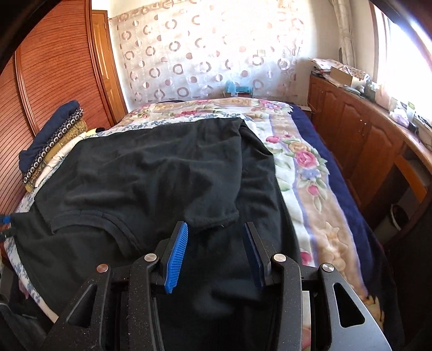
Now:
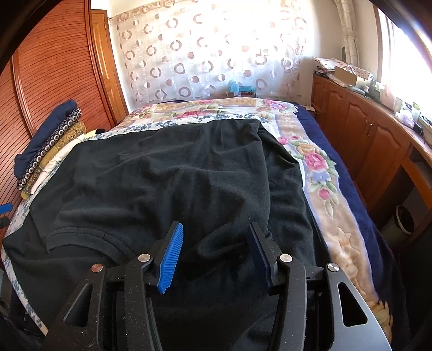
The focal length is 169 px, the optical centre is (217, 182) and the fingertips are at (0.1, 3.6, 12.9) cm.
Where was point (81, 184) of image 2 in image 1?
[83, 174]
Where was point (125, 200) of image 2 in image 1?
[121, 185]
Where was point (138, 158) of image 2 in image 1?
[133, 152]
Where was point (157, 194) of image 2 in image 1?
[147, 179]
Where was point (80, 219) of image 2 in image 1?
[82, 203]
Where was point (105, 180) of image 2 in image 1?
[105, 170]
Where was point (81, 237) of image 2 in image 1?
[82, 218]
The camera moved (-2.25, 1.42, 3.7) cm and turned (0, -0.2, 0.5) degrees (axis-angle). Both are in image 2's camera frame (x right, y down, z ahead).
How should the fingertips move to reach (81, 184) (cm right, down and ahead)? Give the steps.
In image 1: (83, 174)
Lens distortion: too large to triangulate
Depth ~ 21.4 cm
Right of the camera ~ -22.8 cm
Down from the camera ~ 0.3 cm
Offset = (right, down, depth) - fingertips = (-22.8, 0.3, 21.4) - (0.1, 3.6, 12.9) = (-22.9, -3.3, 8.5) cm
Between the fingers? no
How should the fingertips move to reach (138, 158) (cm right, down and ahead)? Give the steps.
In image 1: (133, 152)
Lens distortion: too large to triangulate
Depth ~ 23.3 cm
Right of the camera ~ -12.0 cm
Down from the camera ~ -3.5 cm
Offset = (right, down, depth) - fingertips = (-12.0, -3.5, 23.3) - (0.1, 3.6, 12.9) = (-12.1, -7.1, 10.4) cm
Between the fingers? no
